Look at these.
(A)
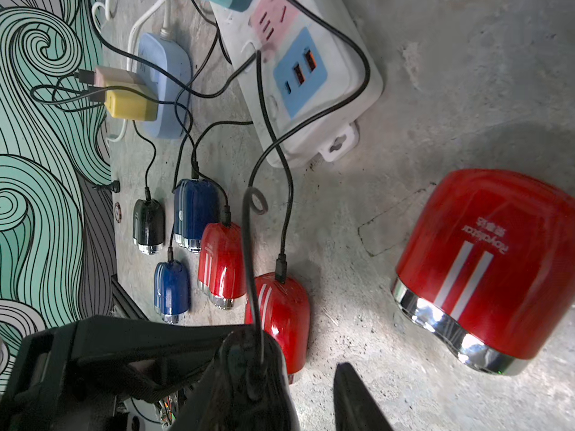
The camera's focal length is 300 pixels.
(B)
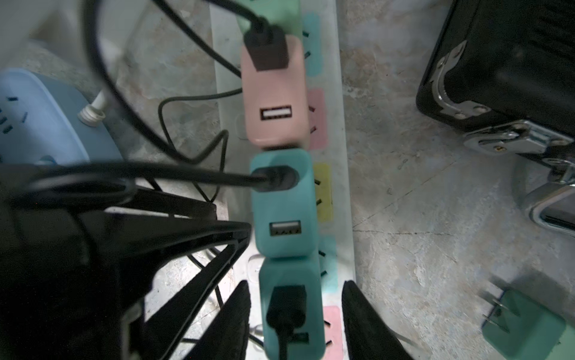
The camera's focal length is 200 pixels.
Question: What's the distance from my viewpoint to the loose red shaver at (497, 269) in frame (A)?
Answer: 0.110 meters

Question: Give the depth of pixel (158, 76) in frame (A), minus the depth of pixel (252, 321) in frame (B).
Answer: 0.181 meters

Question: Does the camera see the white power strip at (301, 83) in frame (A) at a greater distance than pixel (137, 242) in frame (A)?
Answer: No

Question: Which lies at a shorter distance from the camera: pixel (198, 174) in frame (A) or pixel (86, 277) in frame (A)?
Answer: Pixel (198, 174) in frame (A)

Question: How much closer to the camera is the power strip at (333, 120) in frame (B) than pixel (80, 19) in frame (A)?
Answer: 0.460 meters

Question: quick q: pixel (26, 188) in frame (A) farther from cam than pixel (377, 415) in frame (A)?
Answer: Yes

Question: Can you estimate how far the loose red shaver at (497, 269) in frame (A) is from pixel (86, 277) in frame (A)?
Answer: 0.773 meters

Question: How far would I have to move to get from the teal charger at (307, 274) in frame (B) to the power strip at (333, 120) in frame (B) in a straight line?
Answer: 0.083 meters

